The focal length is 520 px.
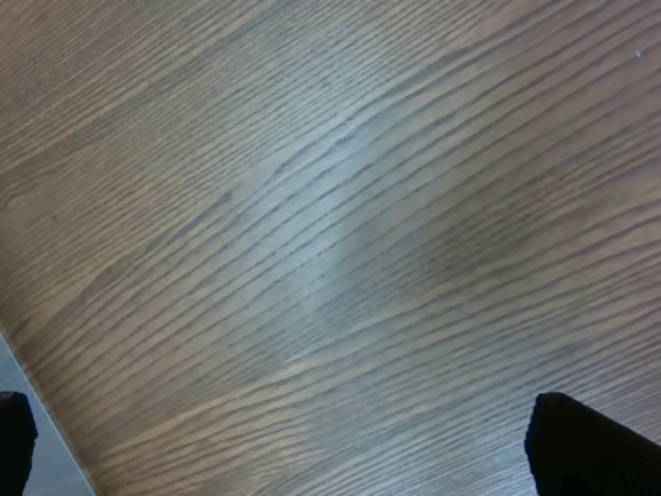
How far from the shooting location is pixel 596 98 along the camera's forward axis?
311 millimetres

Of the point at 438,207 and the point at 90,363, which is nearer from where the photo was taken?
the point at 438,207

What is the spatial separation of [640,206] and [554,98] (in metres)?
0.079

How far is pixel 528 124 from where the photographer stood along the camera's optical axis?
1.040 feet

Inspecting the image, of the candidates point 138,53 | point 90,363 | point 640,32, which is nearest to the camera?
point 640,32

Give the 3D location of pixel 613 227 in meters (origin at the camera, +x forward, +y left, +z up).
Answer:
(0.321, -0.163, 0.012)

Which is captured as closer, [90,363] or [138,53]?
[138,53]

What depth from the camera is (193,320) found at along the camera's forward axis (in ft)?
1.184

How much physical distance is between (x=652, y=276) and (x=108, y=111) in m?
0.358

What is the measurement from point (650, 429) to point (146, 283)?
333mm

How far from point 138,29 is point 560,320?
328mm

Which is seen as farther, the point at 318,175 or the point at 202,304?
the point at 202,304

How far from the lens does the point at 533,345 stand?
0.336 metres

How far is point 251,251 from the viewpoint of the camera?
0.348 metres

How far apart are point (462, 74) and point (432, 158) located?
0.052 meters

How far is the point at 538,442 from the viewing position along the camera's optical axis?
9.8 cm

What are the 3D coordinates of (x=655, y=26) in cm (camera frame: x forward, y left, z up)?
(30.2, -17.8, 12.2)

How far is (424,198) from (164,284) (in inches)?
7.34

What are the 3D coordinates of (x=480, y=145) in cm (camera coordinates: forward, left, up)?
(32.2, -8.9, 6.2)

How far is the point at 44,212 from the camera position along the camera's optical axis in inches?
14.27

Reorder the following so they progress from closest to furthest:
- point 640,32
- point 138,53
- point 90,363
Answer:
point 640,32 → point 138,53 → point 90,363

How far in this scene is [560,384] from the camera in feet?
1.109

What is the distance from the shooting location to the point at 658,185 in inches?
12.37
